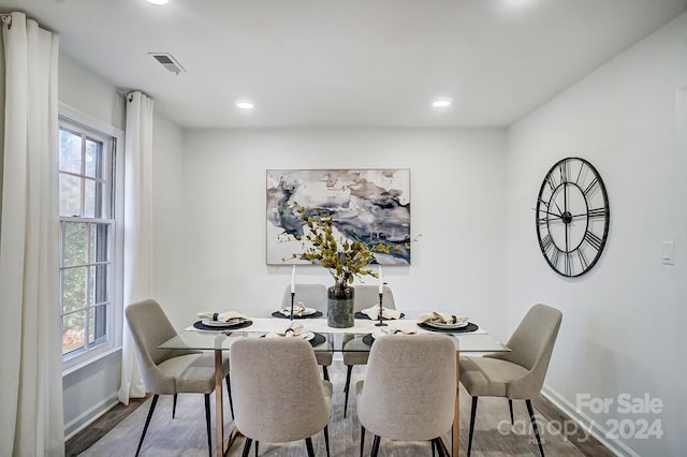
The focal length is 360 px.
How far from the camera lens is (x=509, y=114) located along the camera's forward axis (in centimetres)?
355

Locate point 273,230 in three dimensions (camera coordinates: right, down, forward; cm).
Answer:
(-77, 2, 399)

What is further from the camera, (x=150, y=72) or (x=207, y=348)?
(x=150, y=72)

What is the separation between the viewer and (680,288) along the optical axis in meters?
1.95

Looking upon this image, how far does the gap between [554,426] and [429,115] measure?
9.20 feet

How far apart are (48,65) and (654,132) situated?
11.7ft

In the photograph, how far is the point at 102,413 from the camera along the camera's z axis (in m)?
2.76

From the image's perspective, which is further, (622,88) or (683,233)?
(622,88)

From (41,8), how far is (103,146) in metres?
1.17

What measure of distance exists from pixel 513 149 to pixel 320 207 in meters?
2.14

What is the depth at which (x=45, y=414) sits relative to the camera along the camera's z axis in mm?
2072

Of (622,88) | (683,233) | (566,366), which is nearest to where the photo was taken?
(683,233)

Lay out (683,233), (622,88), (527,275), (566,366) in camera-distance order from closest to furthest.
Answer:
1. (683,233)
2. (622,88)
3. (566,366)
4. (527,275)

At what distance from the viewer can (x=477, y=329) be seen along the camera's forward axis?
2348mm

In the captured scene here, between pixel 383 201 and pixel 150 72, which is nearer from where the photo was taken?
pixel 150 72

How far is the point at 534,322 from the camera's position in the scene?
2.40m

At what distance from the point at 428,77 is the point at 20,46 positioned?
2.53 m

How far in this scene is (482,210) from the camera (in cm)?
399

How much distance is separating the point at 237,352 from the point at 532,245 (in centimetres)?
290

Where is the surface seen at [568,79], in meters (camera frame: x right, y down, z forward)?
(1.71, -1.13, 2.75)

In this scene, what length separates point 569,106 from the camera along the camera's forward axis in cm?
289

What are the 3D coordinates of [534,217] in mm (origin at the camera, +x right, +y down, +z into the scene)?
(1788, -106, 3402)

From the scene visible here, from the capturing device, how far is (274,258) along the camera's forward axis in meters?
3.98
